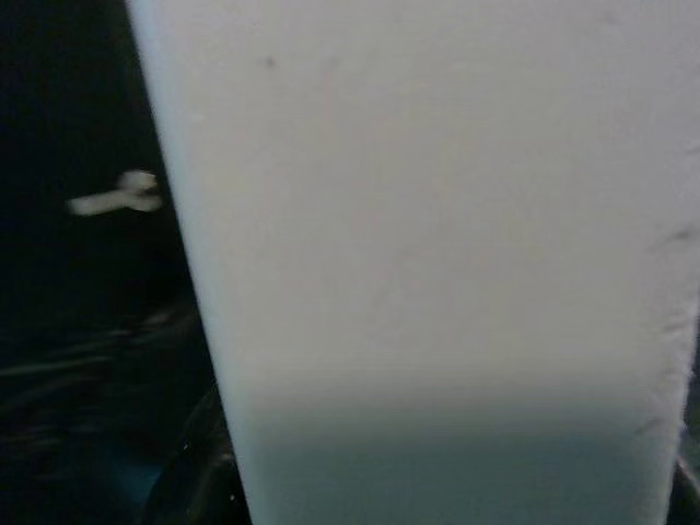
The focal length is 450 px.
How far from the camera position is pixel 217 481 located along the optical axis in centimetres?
6.0

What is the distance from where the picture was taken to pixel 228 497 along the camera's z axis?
6.0cm

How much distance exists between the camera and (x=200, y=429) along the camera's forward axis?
0.211ft

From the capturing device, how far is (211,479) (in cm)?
6.0

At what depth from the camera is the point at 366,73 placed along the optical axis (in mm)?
46

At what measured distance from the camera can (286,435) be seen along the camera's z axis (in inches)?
2.26

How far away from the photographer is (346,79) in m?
0.046

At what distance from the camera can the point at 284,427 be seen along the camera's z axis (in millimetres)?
57
